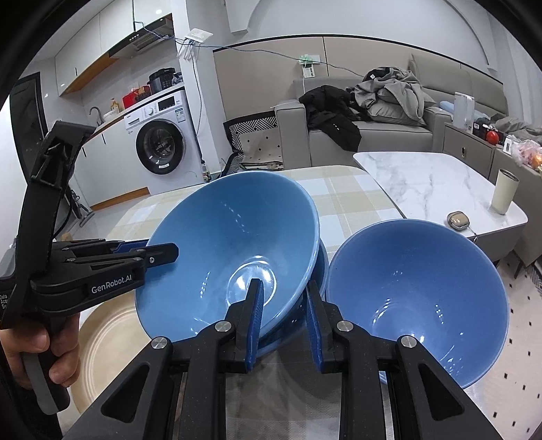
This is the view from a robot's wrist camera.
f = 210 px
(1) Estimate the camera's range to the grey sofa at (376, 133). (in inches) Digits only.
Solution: 52.0
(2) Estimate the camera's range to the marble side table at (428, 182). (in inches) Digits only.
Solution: 24.4
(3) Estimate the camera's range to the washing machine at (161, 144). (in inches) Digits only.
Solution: 68.5
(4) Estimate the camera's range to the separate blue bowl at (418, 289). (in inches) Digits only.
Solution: 7.7
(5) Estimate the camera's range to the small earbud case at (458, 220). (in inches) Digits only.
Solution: 15.8
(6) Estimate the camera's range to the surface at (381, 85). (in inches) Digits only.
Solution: 52.0
